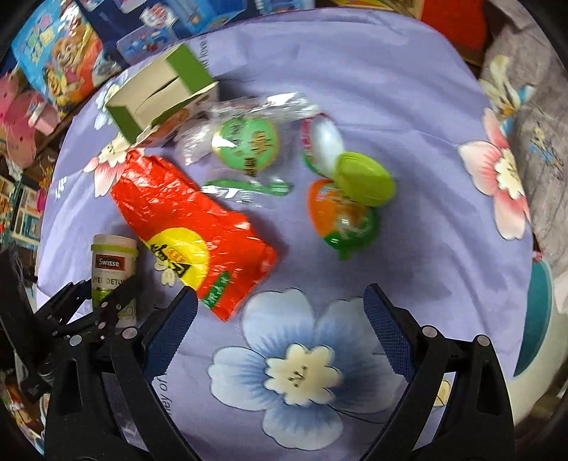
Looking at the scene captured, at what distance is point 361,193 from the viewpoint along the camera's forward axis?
0.163m

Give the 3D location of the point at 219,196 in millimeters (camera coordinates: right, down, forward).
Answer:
(-58, -30, 199)

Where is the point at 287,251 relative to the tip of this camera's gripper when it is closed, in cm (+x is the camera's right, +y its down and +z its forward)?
(0.4, -1.6, 5.4)

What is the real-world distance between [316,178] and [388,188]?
67 mm

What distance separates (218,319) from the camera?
6.82 inches

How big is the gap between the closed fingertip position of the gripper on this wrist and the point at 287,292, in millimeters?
47

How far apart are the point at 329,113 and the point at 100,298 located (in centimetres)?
29.7

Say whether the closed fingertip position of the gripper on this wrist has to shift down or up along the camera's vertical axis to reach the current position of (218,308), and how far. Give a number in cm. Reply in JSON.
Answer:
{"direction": "down", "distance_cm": 3.0}

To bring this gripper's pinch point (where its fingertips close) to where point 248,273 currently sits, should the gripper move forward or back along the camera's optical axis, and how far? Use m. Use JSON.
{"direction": "forward", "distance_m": 0.039}

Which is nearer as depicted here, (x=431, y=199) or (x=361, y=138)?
(x=431, y=199)

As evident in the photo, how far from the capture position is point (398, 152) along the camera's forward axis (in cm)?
18.6

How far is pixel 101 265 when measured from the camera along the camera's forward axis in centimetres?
15.1

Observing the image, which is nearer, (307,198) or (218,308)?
(218,308)

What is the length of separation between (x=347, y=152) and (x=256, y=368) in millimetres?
206

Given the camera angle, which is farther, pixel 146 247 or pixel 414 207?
pixel 146 247

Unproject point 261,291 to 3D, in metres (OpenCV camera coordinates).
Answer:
(-0.016, 0.053, 0.176)

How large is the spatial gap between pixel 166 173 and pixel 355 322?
0.231 m

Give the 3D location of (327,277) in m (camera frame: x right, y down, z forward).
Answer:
(0.038, 0.040, 0.172)

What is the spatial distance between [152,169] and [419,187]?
10.78 inches

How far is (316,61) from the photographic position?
0.227m

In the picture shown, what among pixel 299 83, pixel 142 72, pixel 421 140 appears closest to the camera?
pixel 142 72

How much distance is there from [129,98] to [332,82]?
0.228 meters

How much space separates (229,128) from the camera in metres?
0.158

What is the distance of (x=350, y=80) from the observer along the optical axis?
0.699 feet

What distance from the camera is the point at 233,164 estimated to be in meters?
0.167

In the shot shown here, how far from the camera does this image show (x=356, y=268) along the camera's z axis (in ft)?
0.558

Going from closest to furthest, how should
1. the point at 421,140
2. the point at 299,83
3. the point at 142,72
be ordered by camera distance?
the point at 142,72 → the point at 421,140 → the point at 299,83
